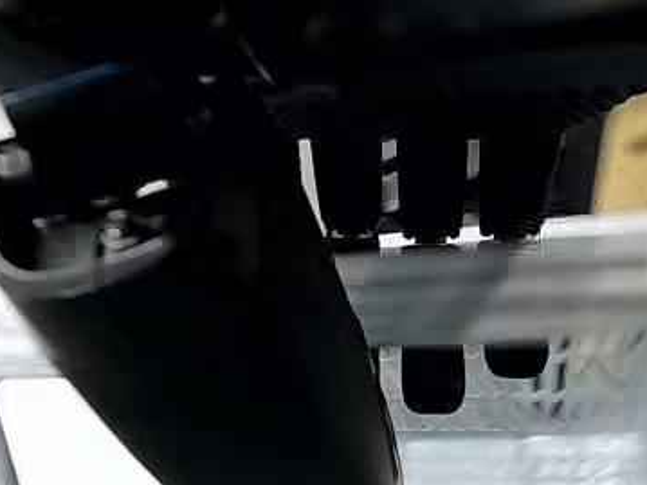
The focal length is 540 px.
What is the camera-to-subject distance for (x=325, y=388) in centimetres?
7.1

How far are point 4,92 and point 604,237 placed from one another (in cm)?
10.4

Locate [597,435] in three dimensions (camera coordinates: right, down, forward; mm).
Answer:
(193, 135, 351)

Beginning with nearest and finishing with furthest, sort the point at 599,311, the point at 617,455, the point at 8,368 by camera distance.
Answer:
the point at 599,311, the point at 8,368, the point at 617,455

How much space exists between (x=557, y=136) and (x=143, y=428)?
81mm

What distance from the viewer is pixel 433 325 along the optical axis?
113mm

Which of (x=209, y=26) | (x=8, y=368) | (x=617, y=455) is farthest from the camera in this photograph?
(x=617, y=455)

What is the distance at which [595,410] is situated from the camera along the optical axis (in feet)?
1.14

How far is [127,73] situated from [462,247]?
0.07 m

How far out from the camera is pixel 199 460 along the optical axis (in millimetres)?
70

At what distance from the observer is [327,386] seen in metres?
0.07

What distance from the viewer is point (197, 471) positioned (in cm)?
7.1

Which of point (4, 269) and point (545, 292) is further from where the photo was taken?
point (545, 292)

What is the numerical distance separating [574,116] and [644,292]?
0.05 m

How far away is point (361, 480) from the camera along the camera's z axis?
0.08m

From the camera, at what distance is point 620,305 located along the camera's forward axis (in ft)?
0.34

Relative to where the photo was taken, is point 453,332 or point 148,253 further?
point 453,332

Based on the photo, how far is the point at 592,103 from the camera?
0.223 ft

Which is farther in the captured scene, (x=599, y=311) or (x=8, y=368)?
(x=8, y=368)

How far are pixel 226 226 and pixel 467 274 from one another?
2.58 inches

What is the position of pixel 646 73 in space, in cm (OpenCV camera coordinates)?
(3.6, -1.9, 6.0)

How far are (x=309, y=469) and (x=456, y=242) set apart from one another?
0.06 metres

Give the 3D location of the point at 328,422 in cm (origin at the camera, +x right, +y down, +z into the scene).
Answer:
(0.1, 2.5, 7.3)
